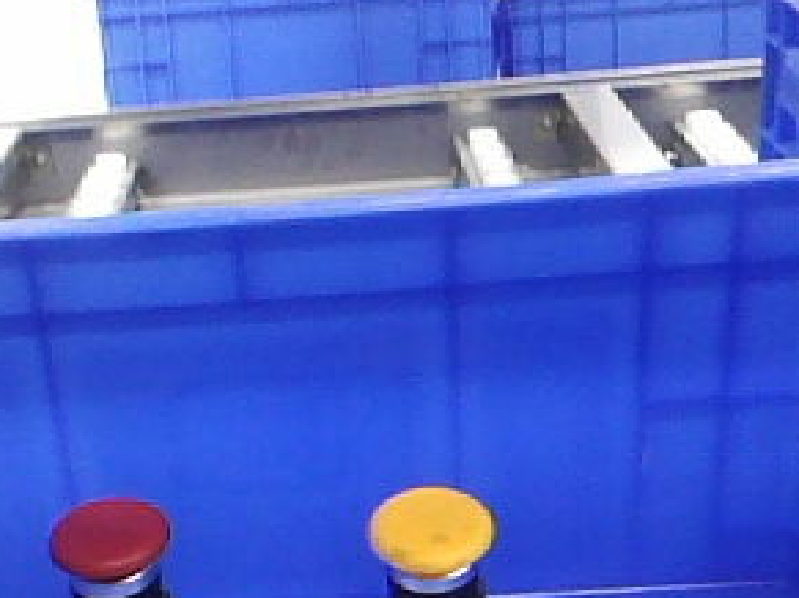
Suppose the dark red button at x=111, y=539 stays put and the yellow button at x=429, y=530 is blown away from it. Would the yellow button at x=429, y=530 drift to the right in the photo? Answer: yes
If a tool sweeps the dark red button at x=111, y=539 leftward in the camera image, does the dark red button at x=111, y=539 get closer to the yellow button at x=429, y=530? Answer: no
